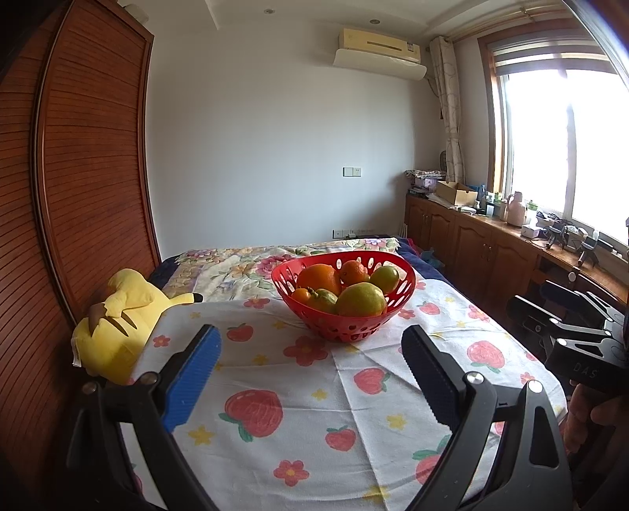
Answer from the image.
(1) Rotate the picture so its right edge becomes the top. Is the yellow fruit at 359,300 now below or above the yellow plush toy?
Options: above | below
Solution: above
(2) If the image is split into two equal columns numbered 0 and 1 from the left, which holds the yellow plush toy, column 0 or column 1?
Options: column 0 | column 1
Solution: column 0
